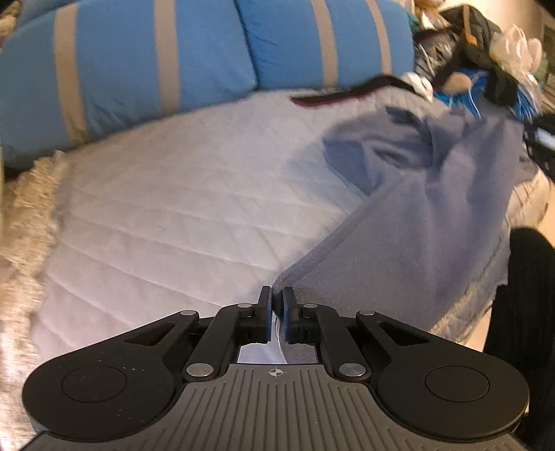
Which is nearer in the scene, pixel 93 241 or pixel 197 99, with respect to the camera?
pixel 93 241

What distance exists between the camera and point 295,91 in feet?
1.806

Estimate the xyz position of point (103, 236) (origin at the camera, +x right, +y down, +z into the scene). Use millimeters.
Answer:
(-197, 2, 249)

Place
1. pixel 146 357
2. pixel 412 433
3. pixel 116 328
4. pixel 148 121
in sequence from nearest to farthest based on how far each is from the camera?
pixel 412 433, pixel 146 357, pixel 116 328, pixel 148 121

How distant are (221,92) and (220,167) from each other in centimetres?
26.1

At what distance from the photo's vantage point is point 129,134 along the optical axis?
419 mm

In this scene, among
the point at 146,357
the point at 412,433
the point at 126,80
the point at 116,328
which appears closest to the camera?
the point at 412,433

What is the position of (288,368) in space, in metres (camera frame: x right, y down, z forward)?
(0.003, 0.035, 0.061)

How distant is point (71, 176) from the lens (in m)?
0.333

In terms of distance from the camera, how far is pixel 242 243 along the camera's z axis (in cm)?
24.2

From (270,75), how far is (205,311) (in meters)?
0.548

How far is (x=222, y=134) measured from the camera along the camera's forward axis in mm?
406

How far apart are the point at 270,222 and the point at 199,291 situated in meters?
0.099

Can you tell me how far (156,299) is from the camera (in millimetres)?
196

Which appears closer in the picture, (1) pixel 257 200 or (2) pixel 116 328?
(2) pixel 116 328

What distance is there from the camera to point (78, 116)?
344 millimetres

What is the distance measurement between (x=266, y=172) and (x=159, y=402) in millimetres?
301

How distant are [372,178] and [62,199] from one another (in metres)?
0.433

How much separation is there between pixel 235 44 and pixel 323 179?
0.411 m

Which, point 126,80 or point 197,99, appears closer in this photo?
point 126,80

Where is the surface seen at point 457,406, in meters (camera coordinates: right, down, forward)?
(0.042, 0.040, 0.038)

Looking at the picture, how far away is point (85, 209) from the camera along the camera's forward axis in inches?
11.12

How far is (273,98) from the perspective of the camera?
51.0 centimetres
